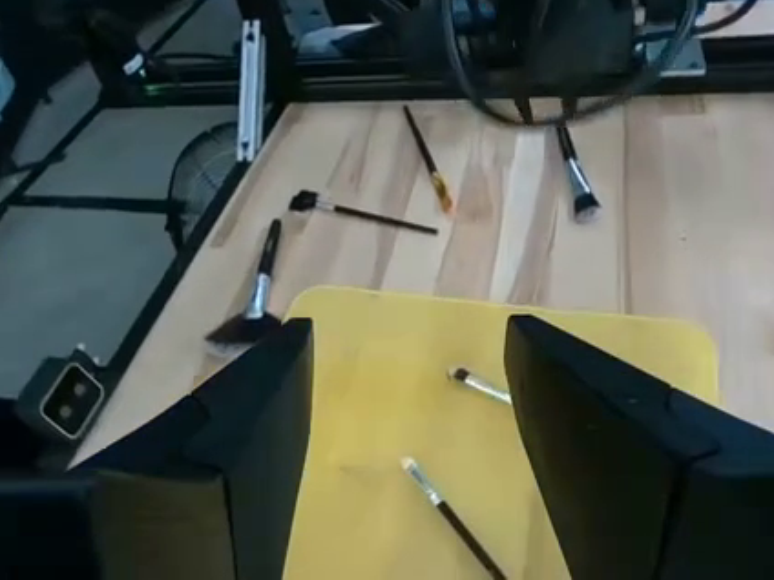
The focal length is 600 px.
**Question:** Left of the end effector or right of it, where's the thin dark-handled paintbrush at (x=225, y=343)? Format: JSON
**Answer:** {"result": "left"}

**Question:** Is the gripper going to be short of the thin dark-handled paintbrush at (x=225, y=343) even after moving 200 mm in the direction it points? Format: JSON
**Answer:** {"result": true}

